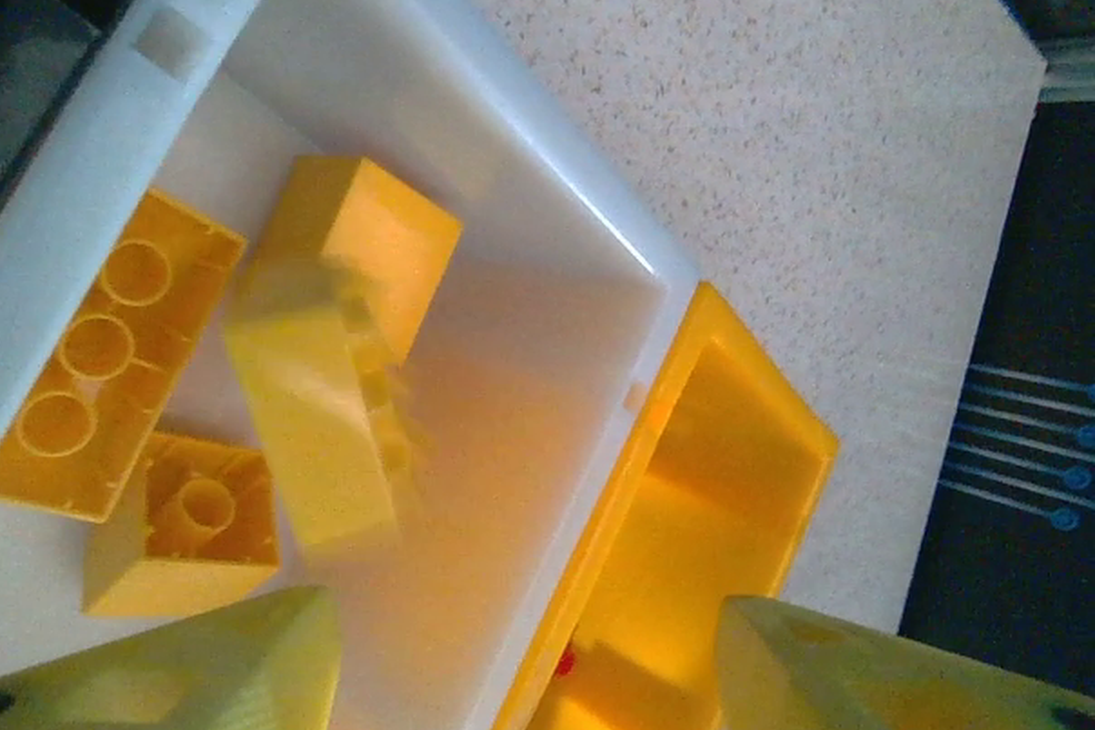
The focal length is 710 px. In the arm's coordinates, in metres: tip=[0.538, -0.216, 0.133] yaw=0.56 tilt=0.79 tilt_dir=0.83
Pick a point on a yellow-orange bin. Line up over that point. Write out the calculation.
Yellow-orange bin: at (733, 479)
Spot straight below the gripper: (267, 459)
Offset right in the image ≈ 0.168 m
Offset up in the image ≈ -0.054 m
Image right, in the arm's axes = (cos(yaw), sin(yaw)) = (cos(0.56), sin(0.56)) = (0.847, 0.531)
Image up, in the arm's axes = (-sin(yaw), cos(yaw)) = (-0.531, 0.847)
Move = offset right · image right + offset up · image up = 0.168 · (0.847, 0.531) + (-0.054) · (-0.531, 0.847) = (0.171, 0.043) m
Goal = tip + move = (0.538, -0.216) + (0.171, 0.043) = (0.709, -0.173) m
Length of the move = √(0.171² + 0.043²) = 0.176 m
Lined up before moving (within 0.02 m)? 0.176 ≥ 0.02, so no
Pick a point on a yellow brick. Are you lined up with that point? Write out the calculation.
Yellow brick: at (319, 421)
Spot straight below the gripper: (267, 459)
Offset right in the image ≈ 0.010 m
Offset up in the image ≈ 0.008 m
Image right, in the arm's axes = (cos(yaw), sin(yaw)) = (cos(0.56), sin(0.56)) = (0.847, 0.531)
Image up, in the arm's axes = (-sin(yaw), cos(yaw)) = (-0.531, 0.847)
Move = offset right · image right + offset up · image up = 0.010 · (0.847, 0.531) + 0.008 · (-0.531, 0.847) = (0.004, 0.012) m
Goal = tip + move = (0.538, -0.216) + (0.004, 0.012) = (0.542, -0.204) m
Length of the move = √(0.004² + 0.012²) = 0.013 m
Lined up (within 0.02 m)? 0.013 < 0.02, so yes
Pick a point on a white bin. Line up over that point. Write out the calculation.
White bin: at (533, 153)
Spot straight below the gripper: (267, 459)
Offset right in the image ≈ 0.037 m
Offset up in the image ≈ 0.062 m
Image right, in the arm's axes = (cos(yaw), sin(yaw)) = (cos(0.56), sin(0.56)) = (0.847, 0.531)
Image up, in the arm's axes = (-sin(yaw), cos(yaw)) = (-0.531, 0.847)
Move = offset right · image right + offset up · image up = 0.037 · (0.847, 0.531) + 0.062 · (-0.531, 0.847) = (-0.002, 0.072) m
Goal = tip + move = (0.538, -0.216) + (-0.002, 0.072) = (0.536, -0.144) m
Length of the move = √((-0.002)² + 0.072²) = 0.072 m
Lined up before moving (within 0.02 m)? 0.072 ≥ 0.02, so no
